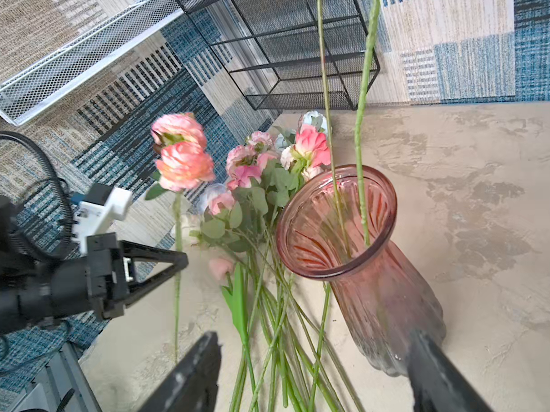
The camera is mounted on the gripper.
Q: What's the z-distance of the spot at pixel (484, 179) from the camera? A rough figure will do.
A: Roughly 0.41 meters.
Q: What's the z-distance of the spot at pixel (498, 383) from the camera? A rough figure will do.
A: Roughly 0.28 meters.
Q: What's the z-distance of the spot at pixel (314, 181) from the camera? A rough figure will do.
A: Roughly 0.26 meters.
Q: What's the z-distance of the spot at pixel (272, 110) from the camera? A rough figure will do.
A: Roughly 0.91 meters.
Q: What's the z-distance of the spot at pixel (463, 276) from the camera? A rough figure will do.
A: Roughly 0.35 meters.
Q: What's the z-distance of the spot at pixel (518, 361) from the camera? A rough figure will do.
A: Roughly 0.28 meters.
